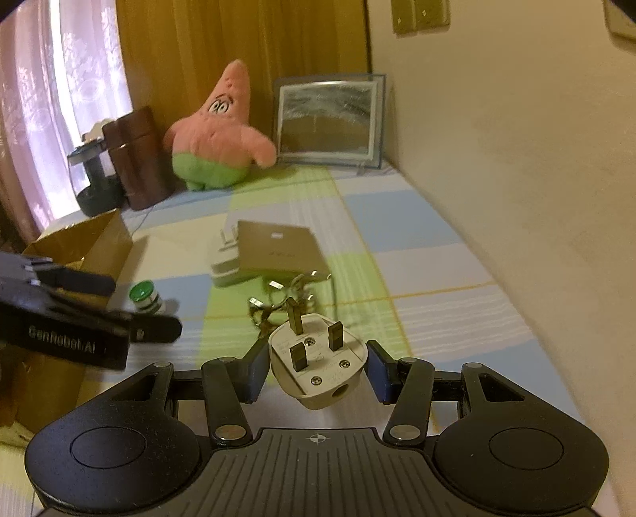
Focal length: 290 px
| the spot at (149, 115) rearward offset from the spot at (556, 209) (inches) | 10.5 |
| the spot at (379, 53) / the spot at (117, 254) distance (inches) | 22.2 |
| the spot at (84, 423) distance from viewpoint (inches) | 1.8 |
| point-to-point distance the spot at (84, 423)–the spot at (556, 209) (inches) | 11.1 |
| distance camera to the spot at (117, 254) (inches) | 13.6 |
| range to the spot at (241, 107) (inches) | 18.4 |
